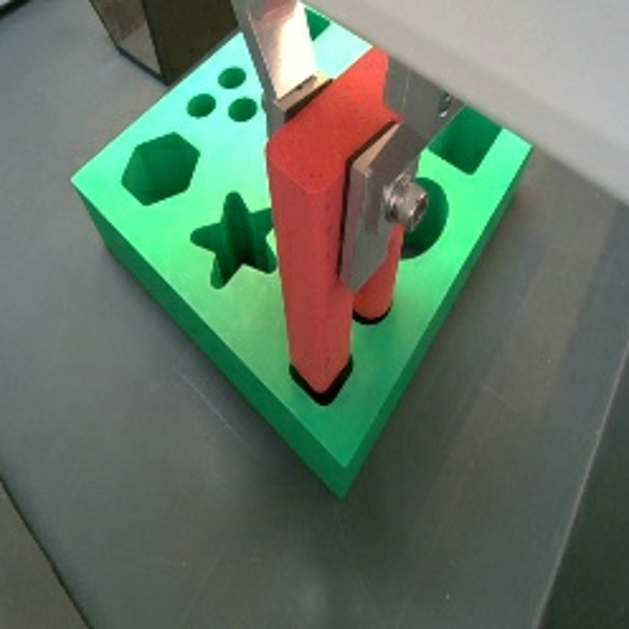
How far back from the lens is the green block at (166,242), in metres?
The camera sees the green block at (166,242) at a depth of 0.236 meters.
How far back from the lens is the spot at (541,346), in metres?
The camera sees the spot at (541,346) at a depth of 0.260 meters.
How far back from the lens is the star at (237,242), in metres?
The camera sees the star at (237,242) at a depth of 0.270 meters.
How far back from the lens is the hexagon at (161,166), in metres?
The camera sees the hexagon at (161,166) at a depth of 0.290 meters.
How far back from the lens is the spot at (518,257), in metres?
The camera sees the spot at (518,257) at a depth of 0.289 meters.
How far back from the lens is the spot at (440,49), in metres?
The camera sees the spot at (440,49) at a depth of 0.070 meters.
